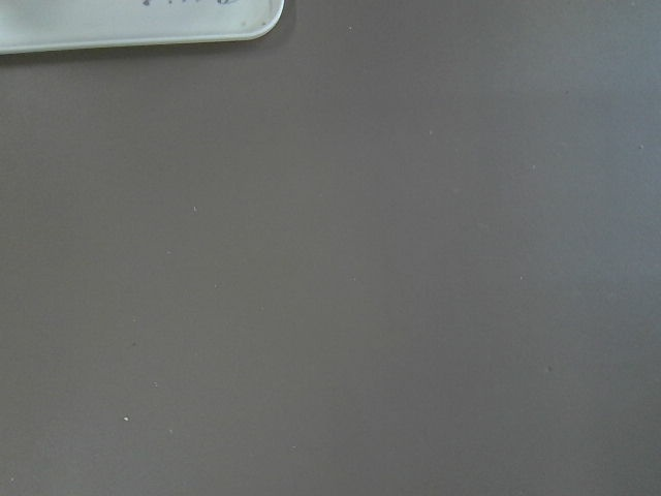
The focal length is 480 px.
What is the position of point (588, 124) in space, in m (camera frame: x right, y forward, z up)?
(0.226, 0.422, 0.111)

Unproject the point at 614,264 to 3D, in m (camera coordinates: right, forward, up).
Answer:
(0.249, 0.422, -0.012)

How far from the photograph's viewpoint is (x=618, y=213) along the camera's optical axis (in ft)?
1.39

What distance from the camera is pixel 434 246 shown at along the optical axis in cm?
41.2

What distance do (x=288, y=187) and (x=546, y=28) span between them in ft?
0.88

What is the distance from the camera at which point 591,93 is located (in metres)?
0.42

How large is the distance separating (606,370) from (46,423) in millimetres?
475

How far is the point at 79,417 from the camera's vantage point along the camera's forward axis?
0.39 m

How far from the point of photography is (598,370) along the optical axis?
41.9 cm

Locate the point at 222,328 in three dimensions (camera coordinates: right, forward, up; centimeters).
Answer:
(-9.0, 39.9, -6.4)

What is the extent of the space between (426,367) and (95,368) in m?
0.27

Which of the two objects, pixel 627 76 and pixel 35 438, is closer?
pixel 35 438

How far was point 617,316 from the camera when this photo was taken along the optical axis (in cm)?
42.1

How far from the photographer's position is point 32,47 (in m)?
0.39

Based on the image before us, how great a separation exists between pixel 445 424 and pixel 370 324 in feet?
0.35

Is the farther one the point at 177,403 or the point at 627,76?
the point at 627,76

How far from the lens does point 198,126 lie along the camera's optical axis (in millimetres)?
400

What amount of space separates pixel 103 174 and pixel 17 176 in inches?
2.73

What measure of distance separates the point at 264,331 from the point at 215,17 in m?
0.26

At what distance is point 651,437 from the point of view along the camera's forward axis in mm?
422

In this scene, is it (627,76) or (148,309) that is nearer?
(148,309)
